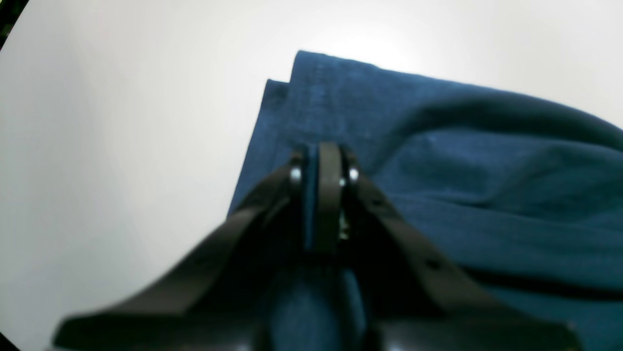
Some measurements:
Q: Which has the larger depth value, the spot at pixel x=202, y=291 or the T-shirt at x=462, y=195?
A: the T-shirt at x=462, y=195
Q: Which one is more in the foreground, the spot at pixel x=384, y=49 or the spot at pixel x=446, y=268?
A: the spot at pixel x=446, y=268
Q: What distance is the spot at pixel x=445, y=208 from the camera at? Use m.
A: approx. 0.136 m
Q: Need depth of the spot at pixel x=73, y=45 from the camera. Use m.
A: approx. 0.206 m
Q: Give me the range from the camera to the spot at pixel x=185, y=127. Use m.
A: approx. 0.176 m
